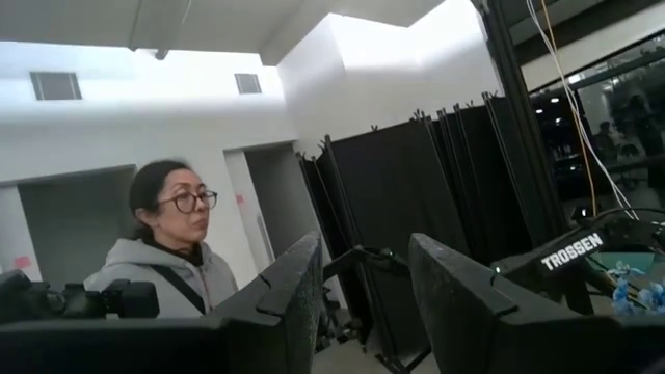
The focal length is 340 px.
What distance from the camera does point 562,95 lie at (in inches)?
124.10

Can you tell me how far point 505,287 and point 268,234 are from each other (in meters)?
3.746

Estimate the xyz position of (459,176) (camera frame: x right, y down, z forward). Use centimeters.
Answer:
(99.1, -8.8, 276.2)

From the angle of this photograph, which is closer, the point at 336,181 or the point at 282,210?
the point at 336,181

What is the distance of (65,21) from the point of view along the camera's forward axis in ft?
8.397

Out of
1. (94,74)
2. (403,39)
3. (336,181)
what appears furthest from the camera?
(403,39)

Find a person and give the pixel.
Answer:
[170,249]

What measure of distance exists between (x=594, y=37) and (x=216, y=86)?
11.710ft

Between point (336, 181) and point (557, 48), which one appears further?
point (557, 48)

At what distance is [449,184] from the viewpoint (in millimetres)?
2771

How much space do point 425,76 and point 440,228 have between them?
168.4cm

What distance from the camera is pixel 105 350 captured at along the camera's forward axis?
0.117 feet

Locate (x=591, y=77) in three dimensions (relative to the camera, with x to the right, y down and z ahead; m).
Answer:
(2.262, -0.980, 2.980)

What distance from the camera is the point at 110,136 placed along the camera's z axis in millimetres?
2862

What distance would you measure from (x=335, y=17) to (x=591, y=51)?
91.61 inches

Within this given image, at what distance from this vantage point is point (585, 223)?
0.546m

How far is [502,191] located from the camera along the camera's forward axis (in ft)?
9.270

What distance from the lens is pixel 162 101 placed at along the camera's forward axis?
10.406 feet
